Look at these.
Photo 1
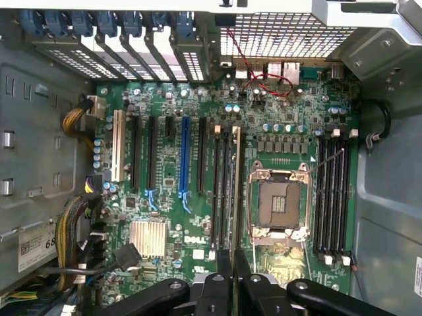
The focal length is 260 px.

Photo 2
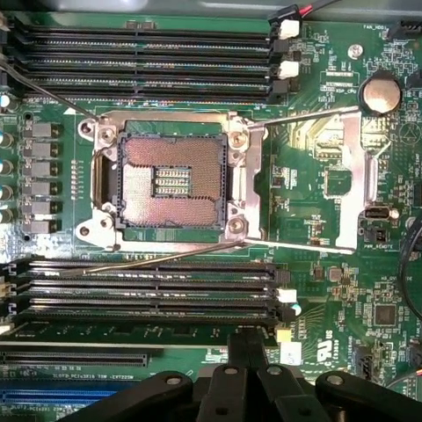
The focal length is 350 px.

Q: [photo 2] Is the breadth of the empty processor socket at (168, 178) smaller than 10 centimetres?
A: Yes.
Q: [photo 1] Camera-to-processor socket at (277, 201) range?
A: The depth is 31.5 centimetres.
